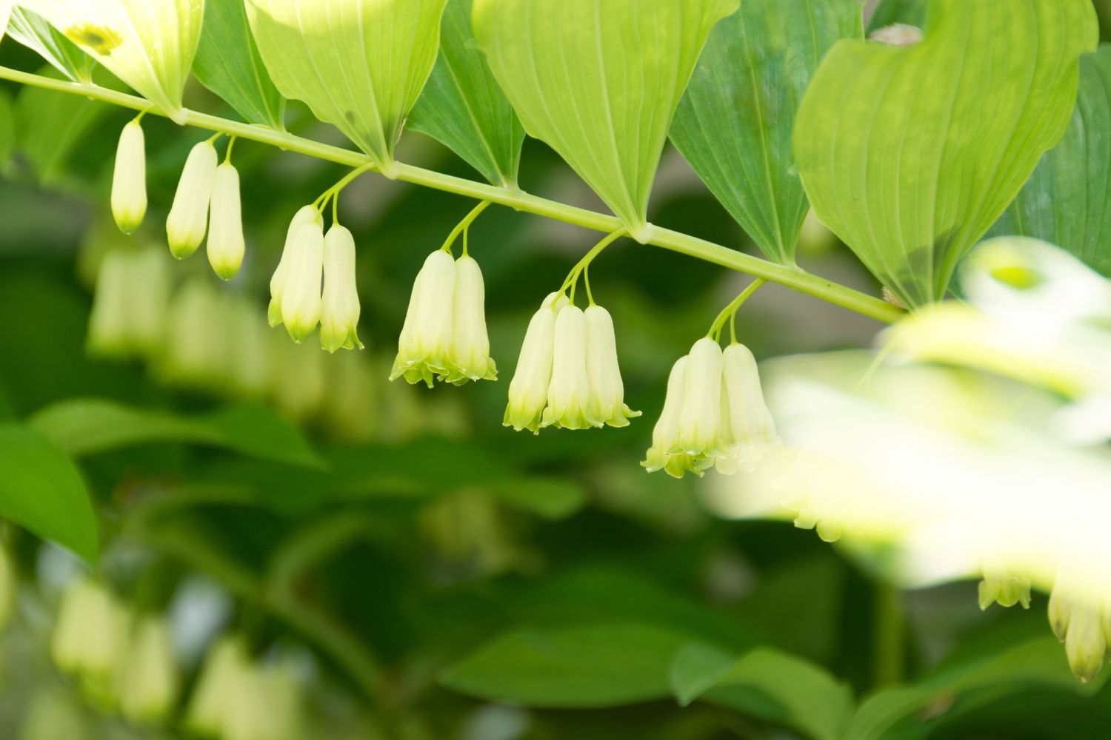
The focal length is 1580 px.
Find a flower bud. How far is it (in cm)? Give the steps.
Position in the image: (533, 368)
Edges: (519, 431), (552, 293)
Apparent size = √((552 − 519)² + (431 − 293)²) = 142 px
Real size ≈ 2.0 cm
Depth = focal length × real size ÷ apparent size = 1580 × 2.0 ÷ 142 = 22.3 cm
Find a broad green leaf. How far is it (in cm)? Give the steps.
Position in the image: (169, 427)
Edges: (31, 420), (307, 442)
Apparent size = √((307 − 31)² + (442 − 420)²) = 277 px
Real size ≈ 5.0 cm
Depth = focal length × real size ÷ apparent size = 1580 × 5.0 ÷ 277 = 28.5 cm
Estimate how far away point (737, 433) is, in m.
0.219
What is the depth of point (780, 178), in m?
0.229
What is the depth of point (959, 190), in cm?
20.9
